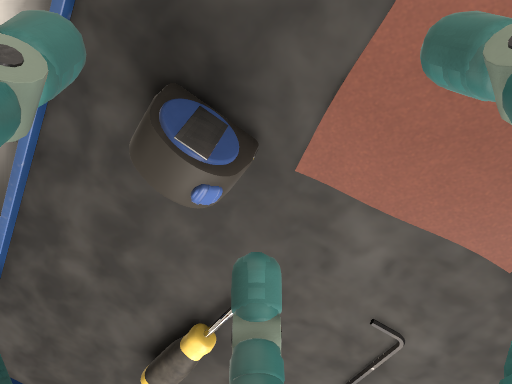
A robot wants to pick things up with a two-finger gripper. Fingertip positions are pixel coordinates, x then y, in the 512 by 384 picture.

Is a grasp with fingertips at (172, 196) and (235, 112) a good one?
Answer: Yes

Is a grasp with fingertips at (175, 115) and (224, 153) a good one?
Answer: No

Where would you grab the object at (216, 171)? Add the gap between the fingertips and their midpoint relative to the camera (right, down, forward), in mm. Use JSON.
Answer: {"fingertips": [[135, 109], [241, 187]], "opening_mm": 80, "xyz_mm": [-41, -26, 287]}

